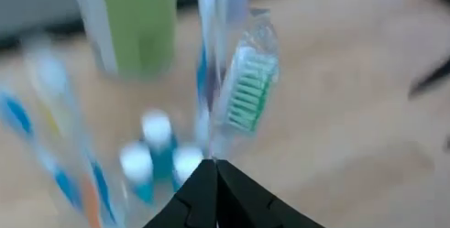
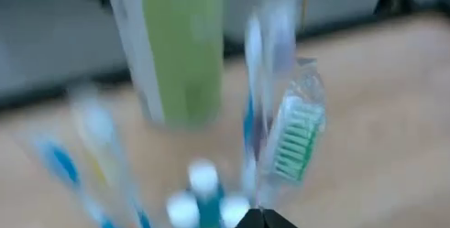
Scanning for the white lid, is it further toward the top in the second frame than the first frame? No
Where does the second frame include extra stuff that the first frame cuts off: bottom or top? Top
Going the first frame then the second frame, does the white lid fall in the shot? Yes
